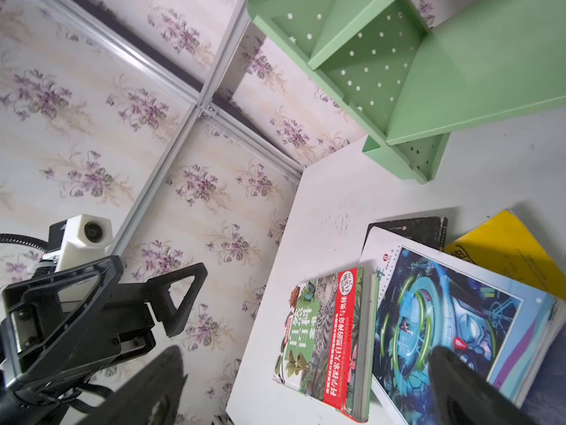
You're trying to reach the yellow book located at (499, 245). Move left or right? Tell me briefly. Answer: Hmm, right.
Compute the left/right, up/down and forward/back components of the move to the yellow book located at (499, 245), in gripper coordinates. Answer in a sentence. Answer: Go 229 millimetres right, 72 millimetres down and 187 millimetres forward.
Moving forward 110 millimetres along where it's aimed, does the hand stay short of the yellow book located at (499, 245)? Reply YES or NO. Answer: YES
